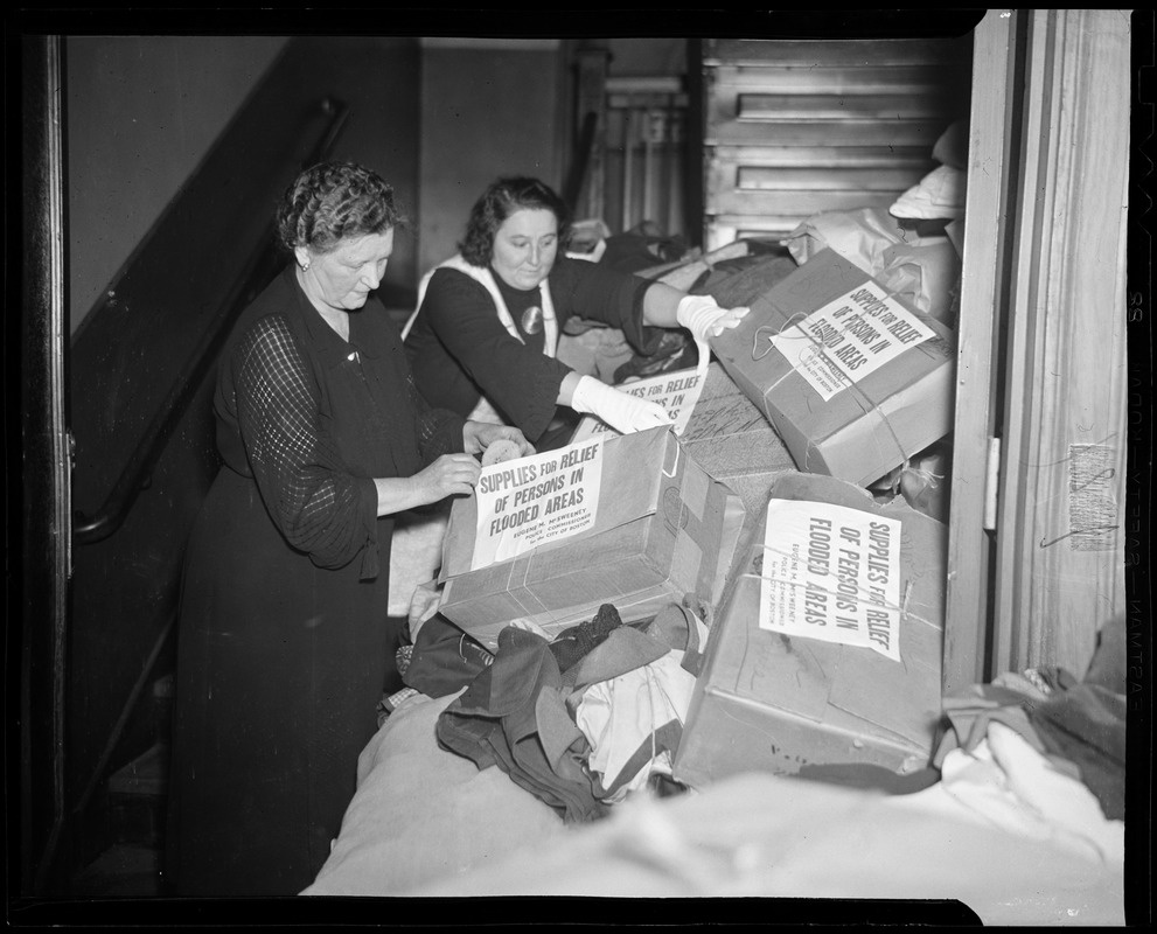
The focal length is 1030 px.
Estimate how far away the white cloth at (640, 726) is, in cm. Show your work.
Edge pixels: (580, 732), (695, 681)
Real size ~ 19.7 cm
Size in pixels = sqrt((695 - 580)**2 + (732 - 681)**2) = 126 px
Depth = focal length * real size / size in pixels = 1030 * 19.7 / 126 = 161.0 cm
